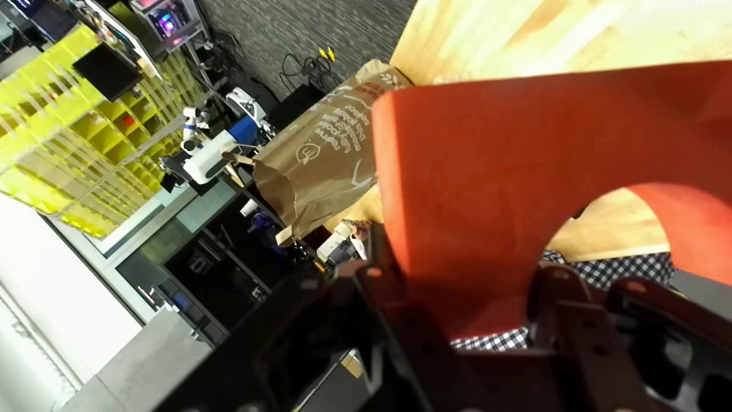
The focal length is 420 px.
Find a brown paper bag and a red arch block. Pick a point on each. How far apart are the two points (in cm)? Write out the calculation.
Brown paper bag: at (313, 165), depth ~ 79.6 cm
Red arch block: at (504, 150), depth ~ 11.5 cm
Gap across the image ~ 15.1 cm
Depth gap = 79.6 - 11.5 = 68.1 cm
Straight-line distance = sqrt(gap across the image**2 + depth gap**2) = sqrt(15.1**2 + 68.1**2) = 69.8 cm
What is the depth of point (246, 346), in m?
0.092
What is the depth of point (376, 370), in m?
0.106
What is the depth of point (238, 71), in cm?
483.2
